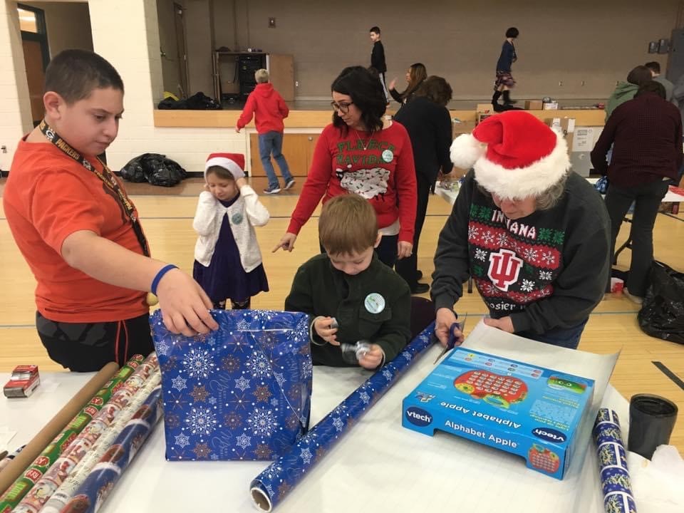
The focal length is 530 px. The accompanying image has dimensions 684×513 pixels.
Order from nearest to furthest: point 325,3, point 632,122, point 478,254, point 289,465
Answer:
point 289,465
point 478,254
point 632,122
point 325,3

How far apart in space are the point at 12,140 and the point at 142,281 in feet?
25.5

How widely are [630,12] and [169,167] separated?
31.9 feet

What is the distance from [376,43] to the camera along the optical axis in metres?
8.07

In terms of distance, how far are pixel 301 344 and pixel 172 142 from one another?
24.1 ft

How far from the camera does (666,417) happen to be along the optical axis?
1.00 m

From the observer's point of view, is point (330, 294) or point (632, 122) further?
point (632, 122)

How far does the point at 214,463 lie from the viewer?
1029mm

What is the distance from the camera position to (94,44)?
7.10 m

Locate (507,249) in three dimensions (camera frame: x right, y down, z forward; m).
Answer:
(0.46, -0.02, 1.46)

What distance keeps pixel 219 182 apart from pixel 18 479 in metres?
1.68

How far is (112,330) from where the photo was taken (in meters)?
1.40

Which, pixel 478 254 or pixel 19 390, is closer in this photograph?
pixel 19 390

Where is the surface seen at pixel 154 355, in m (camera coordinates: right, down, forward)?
(-0.49, 0.26, 1.38)

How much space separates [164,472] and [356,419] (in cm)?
39

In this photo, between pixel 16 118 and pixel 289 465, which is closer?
pixel 289 465

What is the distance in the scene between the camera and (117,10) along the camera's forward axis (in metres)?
7.03

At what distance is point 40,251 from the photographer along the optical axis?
49.2 inches

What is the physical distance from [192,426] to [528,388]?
693 mm

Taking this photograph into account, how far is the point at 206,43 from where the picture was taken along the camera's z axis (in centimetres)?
1074

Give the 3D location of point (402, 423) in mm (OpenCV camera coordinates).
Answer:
(129, 359, 1140)

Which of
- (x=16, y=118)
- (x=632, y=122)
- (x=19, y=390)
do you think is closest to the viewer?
(x=19, y=390)

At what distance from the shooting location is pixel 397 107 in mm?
10398
